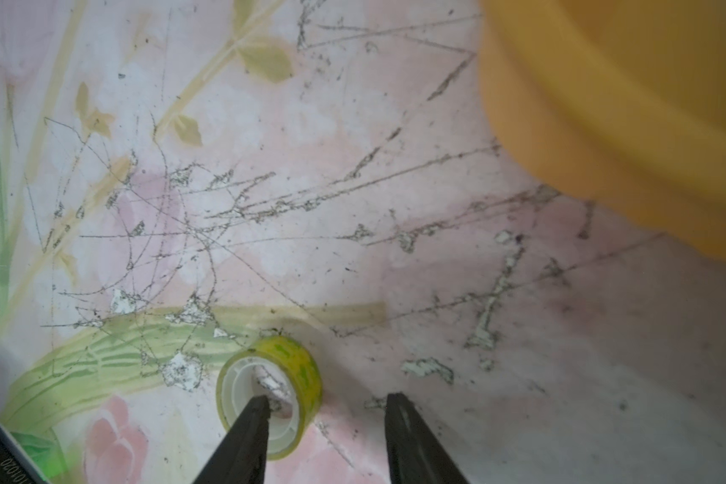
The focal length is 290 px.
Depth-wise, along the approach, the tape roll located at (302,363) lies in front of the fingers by 2 centimeters.
